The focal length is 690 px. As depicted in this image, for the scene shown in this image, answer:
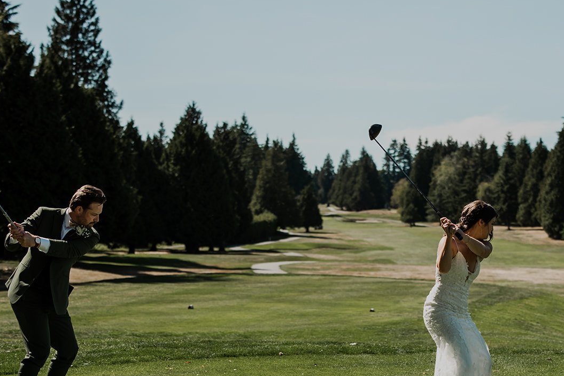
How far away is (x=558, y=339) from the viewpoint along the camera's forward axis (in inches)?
742

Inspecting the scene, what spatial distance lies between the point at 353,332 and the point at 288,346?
121 inches

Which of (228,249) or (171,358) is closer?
(171,358)

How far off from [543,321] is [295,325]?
10.3 metres

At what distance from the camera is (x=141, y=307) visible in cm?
2094

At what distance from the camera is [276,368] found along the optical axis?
36.8 ft

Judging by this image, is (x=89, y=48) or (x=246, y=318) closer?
(x=246, y=318)

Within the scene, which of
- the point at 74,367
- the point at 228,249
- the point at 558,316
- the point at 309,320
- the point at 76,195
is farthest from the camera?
the point at 228,249

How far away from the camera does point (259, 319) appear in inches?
730

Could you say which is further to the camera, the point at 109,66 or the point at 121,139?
the point at 109,66

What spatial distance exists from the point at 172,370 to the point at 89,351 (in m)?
2.45

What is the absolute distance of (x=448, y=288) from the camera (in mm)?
7256

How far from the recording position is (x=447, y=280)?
7.27 m

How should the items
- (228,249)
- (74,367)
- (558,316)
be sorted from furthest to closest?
(228,249) > (558,316) > (74,367)

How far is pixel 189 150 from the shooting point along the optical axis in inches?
2256

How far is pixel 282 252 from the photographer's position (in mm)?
65227

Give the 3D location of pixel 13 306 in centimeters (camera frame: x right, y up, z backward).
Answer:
(-290, -129, -756)

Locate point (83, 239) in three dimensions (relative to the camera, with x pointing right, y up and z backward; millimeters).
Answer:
(-2128, -557, -7507)

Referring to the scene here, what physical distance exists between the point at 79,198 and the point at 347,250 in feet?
216

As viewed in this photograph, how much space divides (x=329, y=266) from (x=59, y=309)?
44.4 meters

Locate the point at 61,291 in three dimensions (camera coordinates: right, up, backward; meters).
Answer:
(-2.40, -1.14, -7.60)

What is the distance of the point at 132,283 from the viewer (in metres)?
28.9

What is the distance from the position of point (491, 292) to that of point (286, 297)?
9.39 m
